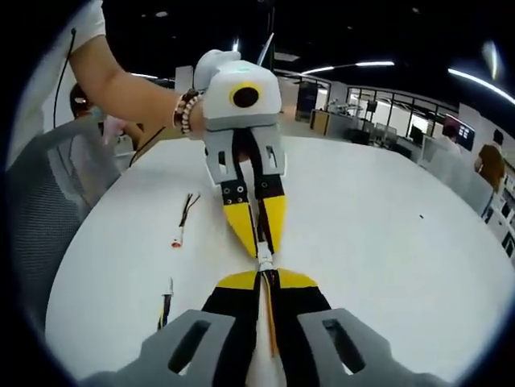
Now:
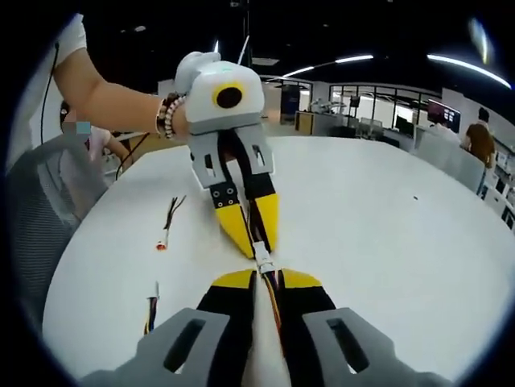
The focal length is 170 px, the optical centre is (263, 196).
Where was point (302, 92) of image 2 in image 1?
[319, 90]
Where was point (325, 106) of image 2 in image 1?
[342, 107]
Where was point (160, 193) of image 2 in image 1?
[174, 185]
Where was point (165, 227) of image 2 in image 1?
[180, 225]
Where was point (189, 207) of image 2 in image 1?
[203, 203]
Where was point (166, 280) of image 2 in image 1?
[180, 277]
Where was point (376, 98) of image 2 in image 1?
[393, 105]
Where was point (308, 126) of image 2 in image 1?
[323, 125]
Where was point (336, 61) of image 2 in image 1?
[356, 64]
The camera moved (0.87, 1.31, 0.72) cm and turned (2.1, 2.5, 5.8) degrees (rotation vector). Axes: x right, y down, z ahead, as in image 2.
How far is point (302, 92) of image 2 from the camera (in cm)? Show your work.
Same point in image 1: (319, 90)
Lens distortion: too large to triangulate
Depth by eye ≈ 512.4 cm
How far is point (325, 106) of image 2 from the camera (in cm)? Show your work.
Same point in image 1: (342, 107)
Lens distortion: too large to triangulate
Depth by eye ≈ 454.2 cm
